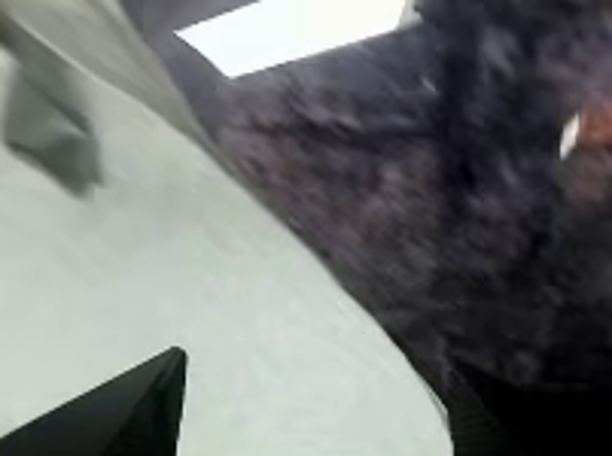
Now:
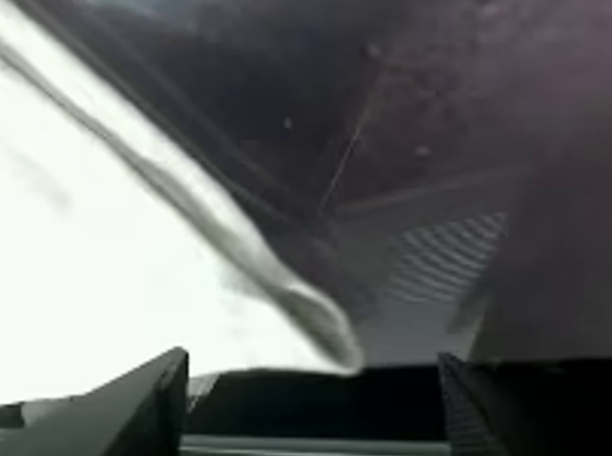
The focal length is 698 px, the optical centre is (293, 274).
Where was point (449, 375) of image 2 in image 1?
on the gripper
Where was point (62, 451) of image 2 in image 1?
on the gripper
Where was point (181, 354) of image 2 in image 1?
on the gripper
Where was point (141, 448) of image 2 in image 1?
on the gripper
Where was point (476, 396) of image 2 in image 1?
on the gripper
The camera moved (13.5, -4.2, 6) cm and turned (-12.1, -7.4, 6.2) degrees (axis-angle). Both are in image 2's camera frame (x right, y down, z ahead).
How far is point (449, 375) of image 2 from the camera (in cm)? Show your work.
Same point in image 1: it moves with the camera, so can't triangulate
Depth ≈ 15.6 cm
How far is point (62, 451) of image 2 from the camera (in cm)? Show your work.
Same point in image 1: it moves with the camera, so can't triangulate
Depth ≈ 10.7 cm
